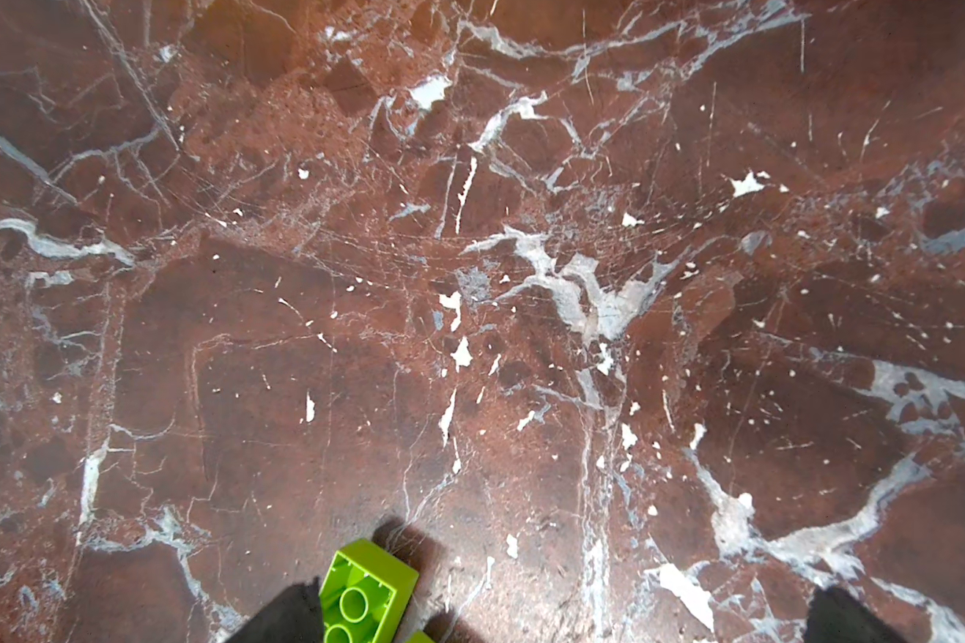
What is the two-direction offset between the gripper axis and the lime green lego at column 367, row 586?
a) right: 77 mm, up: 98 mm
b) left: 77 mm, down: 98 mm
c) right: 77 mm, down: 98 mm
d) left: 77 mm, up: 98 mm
b
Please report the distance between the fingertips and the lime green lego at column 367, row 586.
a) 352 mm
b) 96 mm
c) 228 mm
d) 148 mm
d
